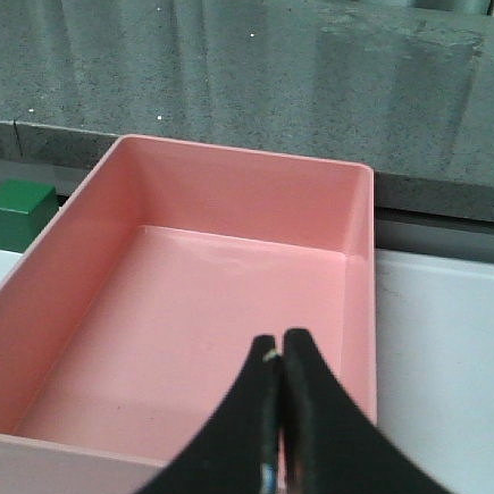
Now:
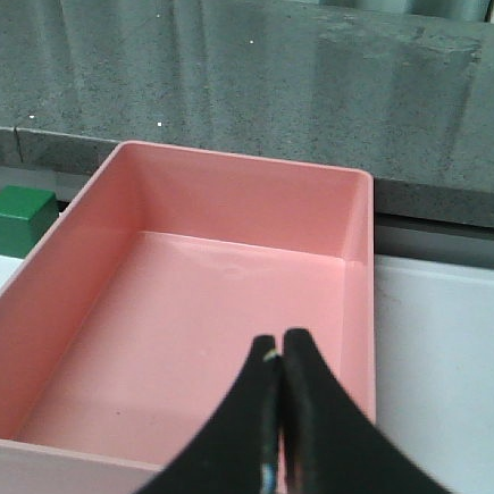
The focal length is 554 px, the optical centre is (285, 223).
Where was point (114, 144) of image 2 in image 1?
[113, 138]
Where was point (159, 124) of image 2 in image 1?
[159, 117]
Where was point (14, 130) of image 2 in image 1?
[13, 123]
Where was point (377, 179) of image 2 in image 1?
[378, 173]
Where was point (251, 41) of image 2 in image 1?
[252, 34]
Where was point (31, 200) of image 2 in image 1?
[30, 194]
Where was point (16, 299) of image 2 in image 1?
[15, 293]
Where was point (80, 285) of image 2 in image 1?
[80, 280]
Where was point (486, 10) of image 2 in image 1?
[488, 4]
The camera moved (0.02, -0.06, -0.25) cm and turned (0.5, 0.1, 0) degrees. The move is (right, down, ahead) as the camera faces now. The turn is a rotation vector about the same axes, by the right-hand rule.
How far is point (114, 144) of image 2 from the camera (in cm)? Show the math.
Match in image 1: (113, 138)
Lens distortion: small
With the camera's turn undone = (113, 138) rotated by (-0.5, -0.1, 0) degrees = (112, 143)
Disparity in x = 112 - 114 = -2 px, too small to triangulate
Depth ≈ 53.4 cm
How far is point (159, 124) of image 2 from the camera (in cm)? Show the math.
Match in image 1: (159, 117)
Lens distortion: small
With the camera's turn undone = (159, 117) rotated by (-0.5, -0.1, 0) degrees = (158, 122)
Disparity in y = 122 - 124 = -2 px, too small to triangulate
Depth ≈ 57.3 cm
